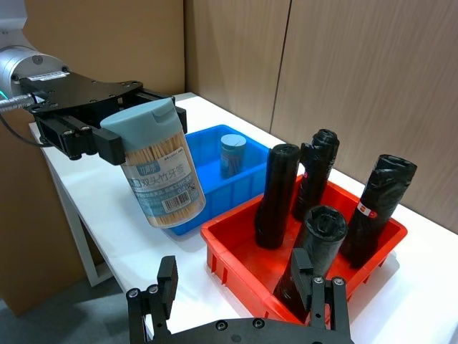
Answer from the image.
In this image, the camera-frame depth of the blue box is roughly 46 centimetres.
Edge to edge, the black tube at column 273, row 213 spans 4 centimetres.
